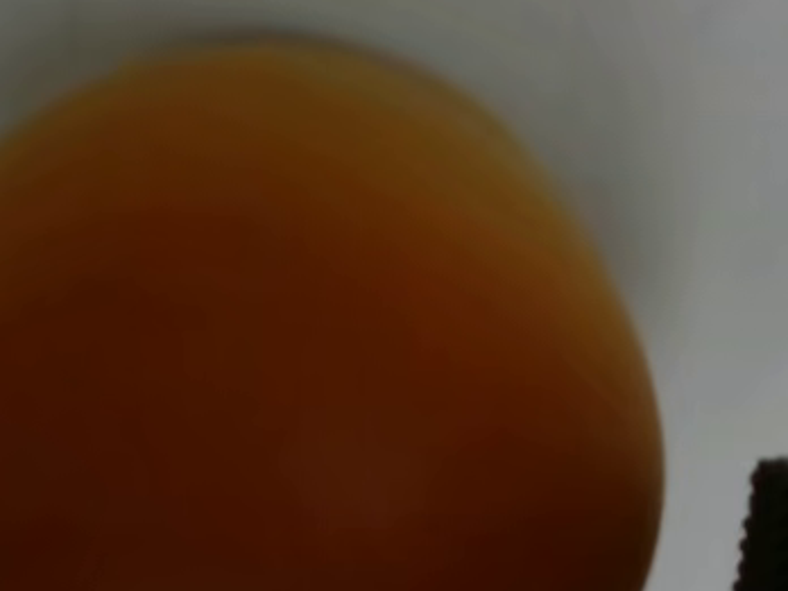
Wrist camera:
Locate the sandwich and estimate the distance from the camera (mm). No sandwich in view, so I can't say.
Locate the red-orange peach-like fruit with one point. (259, 386)
